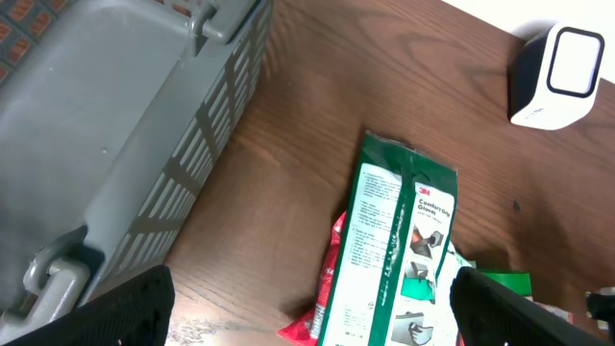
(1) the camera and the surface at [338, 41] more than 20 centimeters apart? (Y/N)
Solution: Y
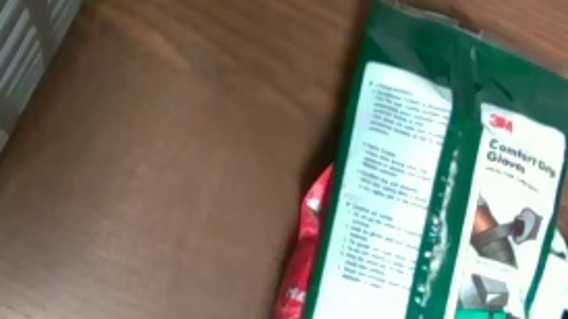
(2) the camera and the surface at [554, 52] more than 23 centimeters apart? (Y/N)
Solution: Y
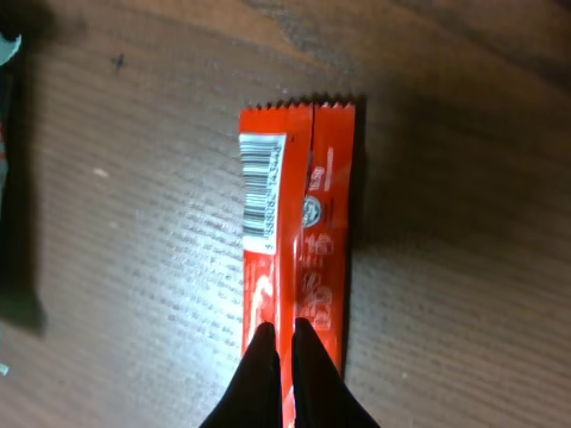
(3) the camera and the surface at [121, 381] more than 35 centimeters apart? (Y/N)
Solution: N
